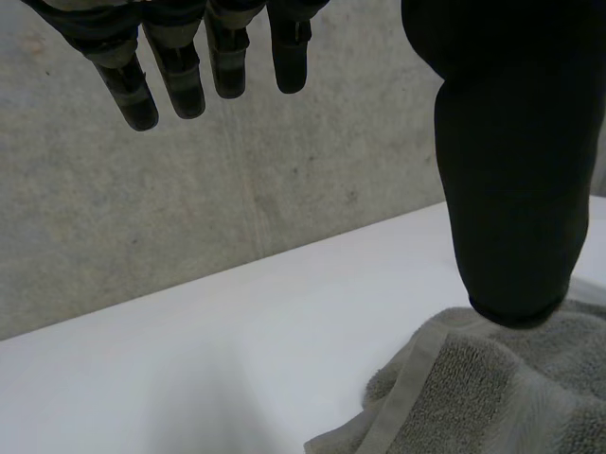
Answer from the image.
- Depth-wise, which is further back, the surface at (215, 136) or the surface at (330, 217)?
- the surface at (330, 217)
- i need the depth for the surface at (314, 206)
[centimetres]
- 74 cm
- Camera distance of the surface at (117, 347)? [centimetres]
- 53 cm
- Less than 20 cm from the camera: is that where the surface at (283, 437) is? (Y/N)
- N
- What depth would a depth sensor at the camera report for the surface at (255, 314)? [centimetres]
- 56 cm
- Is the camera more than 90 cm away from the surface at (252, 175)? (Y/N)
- N
